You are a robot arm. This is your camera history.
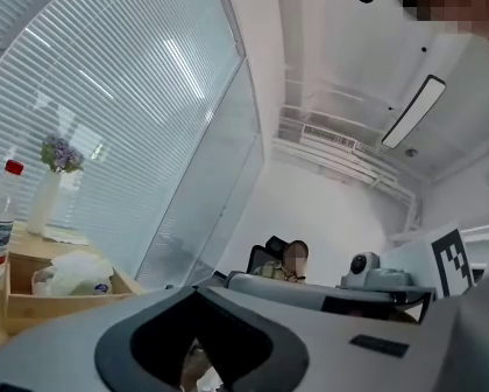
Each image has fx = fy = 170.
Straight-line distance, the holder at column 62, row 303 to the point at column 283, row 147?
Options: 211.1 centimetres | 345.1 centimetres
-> 345.1 centimetres
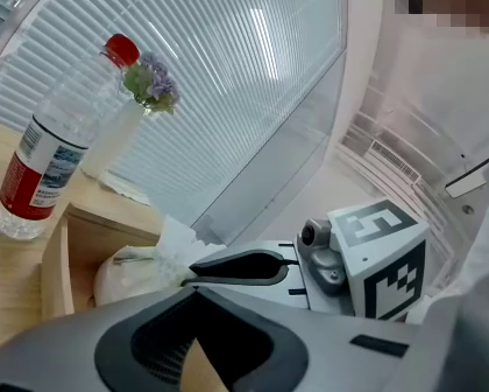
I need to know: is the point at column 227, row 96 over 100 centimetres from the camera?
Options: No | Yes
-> No
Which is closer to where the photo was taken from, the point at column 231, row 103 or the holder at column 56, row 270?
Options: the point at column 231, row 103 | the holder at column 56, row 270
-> the holder at column 56, row 270
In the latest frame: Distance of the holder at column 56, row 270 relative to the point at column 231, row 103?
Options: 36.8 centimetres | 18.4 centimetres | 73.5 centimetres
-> 73.5 centimetres
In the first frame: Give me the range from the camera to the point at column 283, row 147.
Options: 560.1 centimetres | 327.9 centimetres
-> 327.9 centimetres
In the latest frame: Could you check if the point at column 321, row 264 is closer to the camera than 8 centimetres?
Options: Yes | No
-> No
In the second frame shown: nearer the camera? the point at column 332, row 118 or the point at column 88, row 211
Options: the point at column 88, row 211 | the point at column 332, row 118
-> the point at column 88, row 211
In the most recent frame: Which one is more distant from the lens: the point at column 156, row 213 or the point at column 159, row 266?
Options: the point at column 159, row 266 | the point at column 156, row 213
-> the point at column 156, row 213
